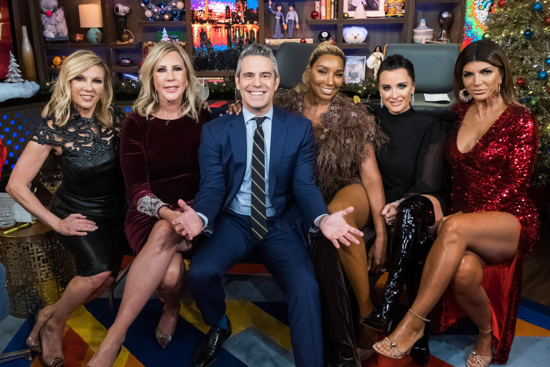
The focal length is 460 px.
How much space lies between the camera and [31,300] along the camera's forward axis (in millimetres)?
2242

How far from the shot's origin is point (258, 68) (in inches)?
76.3

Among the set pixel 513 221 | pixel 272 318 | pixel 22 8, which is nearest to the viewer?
pixel 513 221

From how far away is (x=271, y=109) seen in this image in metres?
2.02

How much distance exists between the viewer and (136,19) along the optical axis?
6.00 meters

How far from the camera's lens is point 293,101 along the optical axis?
2373 mm

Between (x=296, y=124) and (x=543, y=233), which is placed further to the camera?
(x=543, y=233)

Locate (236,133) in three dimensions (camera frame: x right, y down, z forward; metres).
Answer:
(-0.16, -0.21, 1.96)

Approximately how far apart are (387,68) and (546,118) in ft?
8.09

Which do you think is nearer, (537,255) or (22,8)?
(537,255)

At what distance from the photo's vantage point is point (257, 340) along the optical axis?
2098 millimetres

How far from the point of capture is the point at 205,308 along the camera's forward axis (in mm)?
1864

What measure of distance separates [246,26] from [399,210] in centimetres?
445

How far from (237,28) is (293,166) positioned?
13.9ft

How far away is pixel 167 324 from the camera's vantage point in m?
2.07

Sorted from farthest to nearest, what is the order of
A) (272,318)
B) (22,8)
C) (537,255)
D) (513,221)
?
1. (22,8)
2. (537,255)
3. (272,318)
4. (513,221)

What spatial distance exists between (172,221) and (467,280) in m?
1.16

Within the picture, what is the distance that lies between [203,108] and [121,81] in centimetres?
363

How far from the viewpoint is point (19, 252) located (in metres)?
2.16

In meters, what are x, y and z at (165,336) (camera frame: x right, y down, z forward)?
(-0.48, 0.68, 2.06)

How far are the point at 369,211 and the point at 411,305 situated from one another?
17.9 inches

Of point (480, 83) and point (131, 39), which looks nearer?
point (480, 83)

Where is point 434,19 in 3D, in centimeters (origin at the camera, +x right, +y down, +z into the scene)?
(195, -200, 566)
